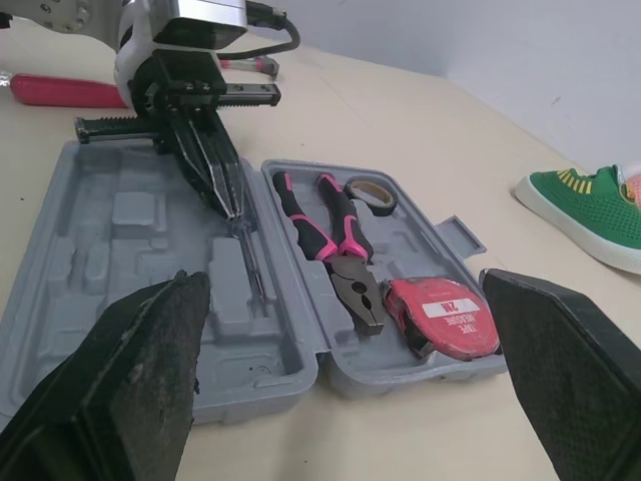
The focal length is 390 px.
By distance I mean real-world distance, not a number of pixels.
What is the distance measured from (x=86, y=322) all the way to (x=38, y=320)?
1.7 centimetres

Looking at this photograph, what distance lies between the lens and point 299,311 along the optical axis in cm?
19.0

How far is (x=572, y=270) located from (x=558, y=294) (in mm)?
331

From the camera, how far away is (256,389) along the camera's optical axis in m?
0.15

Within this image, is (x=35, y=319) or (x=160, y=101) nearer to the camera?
(x=35, y=319)

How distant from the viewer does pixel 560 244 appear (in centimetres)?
38.6

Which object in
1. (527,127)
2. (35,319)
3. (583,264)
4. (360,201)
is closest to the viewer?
(35,319)

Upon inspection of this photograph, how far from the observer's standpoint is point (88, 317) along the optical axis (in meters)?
0.17

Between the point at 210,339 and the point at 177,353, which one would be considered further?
the point at 210,339

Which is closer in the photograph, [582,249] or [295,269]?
[295,269]

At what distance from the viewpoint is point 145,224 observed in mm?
214

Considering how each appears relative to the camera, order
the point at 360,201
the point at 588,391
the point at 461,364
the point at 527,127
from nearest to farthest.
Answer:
the point at 588,391 → the point at 461,364 → the point at 360,201 → the point at 527,127

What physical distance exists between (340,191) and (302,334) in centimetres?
14.0

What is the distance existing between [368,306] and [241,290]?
0.07m

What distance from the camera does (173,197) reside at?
0.24m

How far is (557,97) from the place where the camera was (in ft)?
2.31

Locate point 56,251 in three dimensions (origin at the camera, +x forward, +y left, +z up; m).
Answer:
(0.187, 0.125, -0.004)

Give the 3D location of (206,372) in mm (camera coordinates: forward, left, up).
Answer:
(161, 47, -53)

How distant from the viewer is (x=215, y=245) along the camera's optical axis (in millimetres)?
215

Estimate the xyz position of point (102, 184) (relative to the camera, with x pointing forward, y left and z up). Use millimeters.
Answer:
(240, 132, 34)

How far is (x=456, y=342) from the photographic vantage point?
0.666ft

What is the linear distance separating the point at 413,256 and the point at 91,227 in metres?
0.20

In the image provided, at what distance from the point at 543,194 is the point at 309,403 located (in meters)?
0.39
